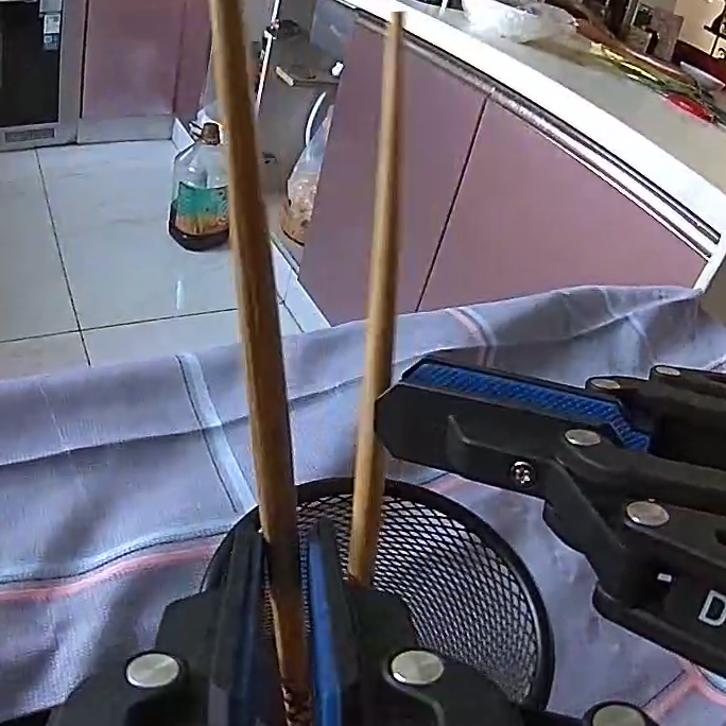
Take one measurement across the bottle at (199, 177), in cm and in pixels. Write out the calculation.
Real size ≈ 33.7 cm
Opposite edges: (199, 124), (199, 251)
Size in the image = 251 - 124 = 127 px
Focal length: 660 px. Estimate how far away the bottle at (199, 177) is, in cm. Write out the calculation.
Distance from the camera = focal length × real size / size in the image = 660 × 33.7 / 127 = 175.1 cm
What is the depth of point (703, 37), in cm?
344.2
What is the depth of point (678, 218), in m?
0.61
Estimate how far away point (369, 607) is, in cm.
9.7
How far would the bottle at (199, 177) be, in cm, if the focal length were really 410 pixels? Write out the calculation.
Distance from the camera = focal length × real size / size in the image = 410 × 33.7 / 127 = 108.8 cm
